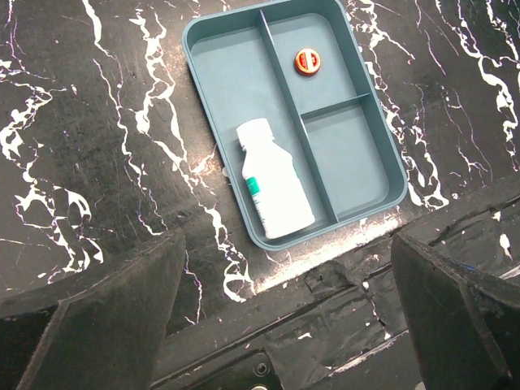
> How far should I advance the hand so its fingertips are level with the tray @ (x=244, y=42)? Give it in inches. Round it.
10 inches.
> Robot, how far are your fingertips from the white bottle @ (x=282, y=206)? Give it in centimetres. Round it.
15 centimetres.
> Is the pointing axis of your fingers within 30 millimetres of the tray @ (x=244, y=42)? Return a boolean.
False
